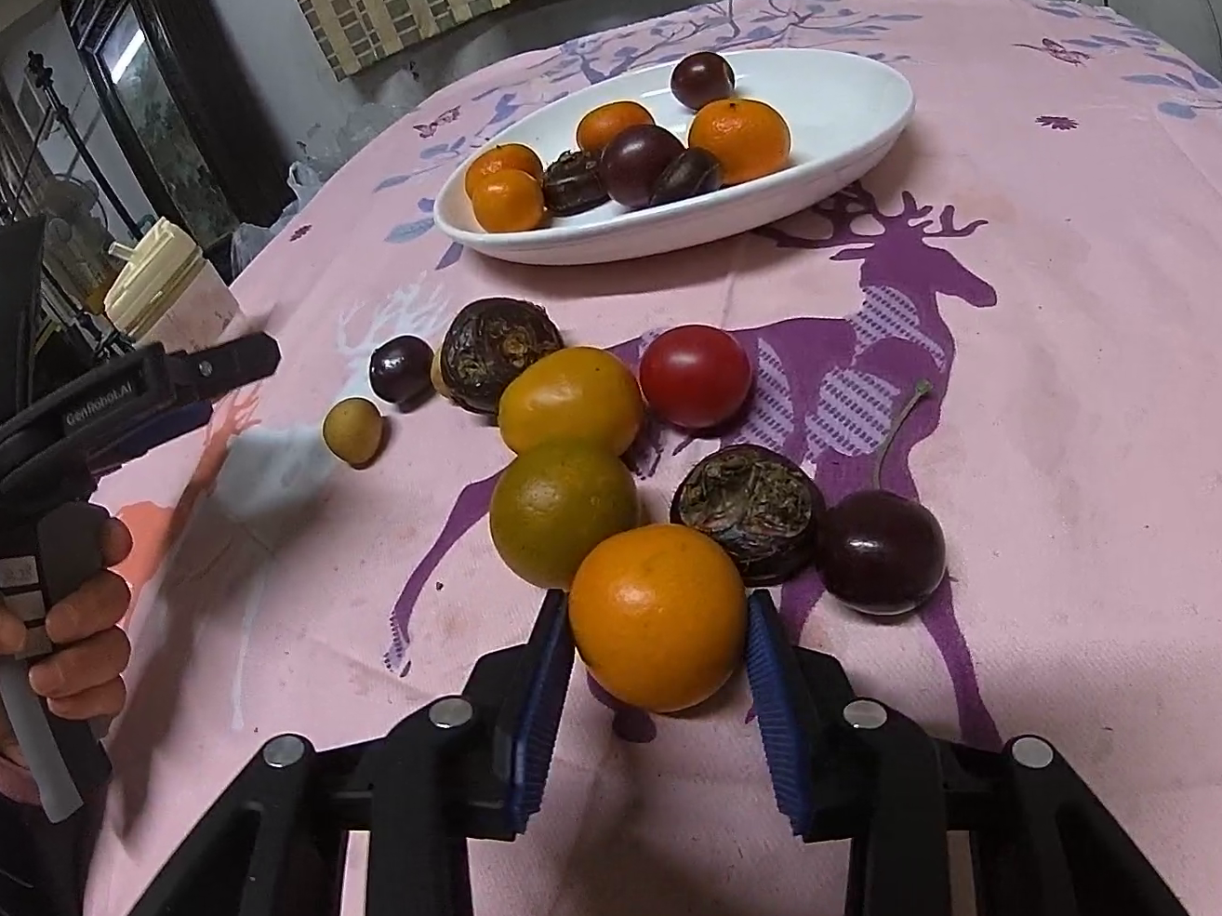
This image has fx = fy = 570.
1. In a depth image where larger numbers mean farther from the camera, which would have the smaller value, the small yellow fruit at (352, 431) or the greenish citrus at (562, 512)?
the greenish citrus
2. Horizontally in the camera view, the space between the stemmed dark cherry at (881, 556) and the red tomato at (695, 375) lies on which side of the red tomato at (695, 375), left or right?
right
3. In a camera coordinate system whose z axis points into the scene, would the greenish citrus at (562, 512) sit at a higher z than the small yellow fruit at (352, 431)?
no
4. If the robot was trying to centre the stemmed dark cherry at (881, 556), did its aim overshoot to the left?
yes
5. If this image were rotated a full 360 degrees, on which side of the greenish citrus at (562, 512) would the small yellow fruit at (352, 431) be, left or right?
left
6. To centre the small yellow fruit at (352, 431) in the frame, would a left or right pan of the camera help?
left
